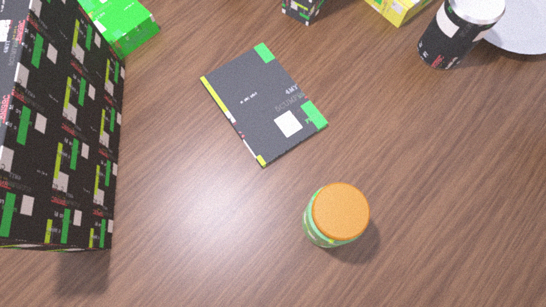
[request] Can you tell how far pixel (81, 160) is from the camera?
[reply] 15 in
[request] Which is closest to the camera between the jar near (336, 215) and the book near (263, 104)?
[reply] The jar
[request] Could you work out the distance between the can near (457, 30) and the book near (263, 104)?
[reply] 11 in
